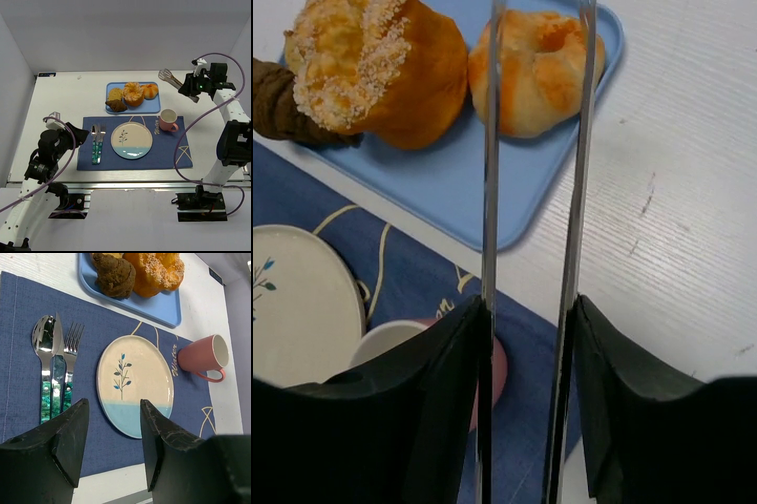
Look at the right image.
What is the distance that the fingertips are from the small golden round roll near column 539, row 63, in inches?
It measures 8.6 inches.
Should the TCP slide left or right to align with the dark brown twisted pastry near column 269, row 101?
I'm going with left.
Sideways move to line up with the sugar-crusted orange bun near column 378, row 69, please. Report lengths in inches.
Probably 4.1 inches left.
How far forward until the jaws are level with the sugar-crusted orange bun near column 378, row 69, in inches?
7.2 inches.
With 7 inches more along my pointing direction, would I still be short of the dark brown twisted pastry near column 269, row 101? Answer yes or no.
yes
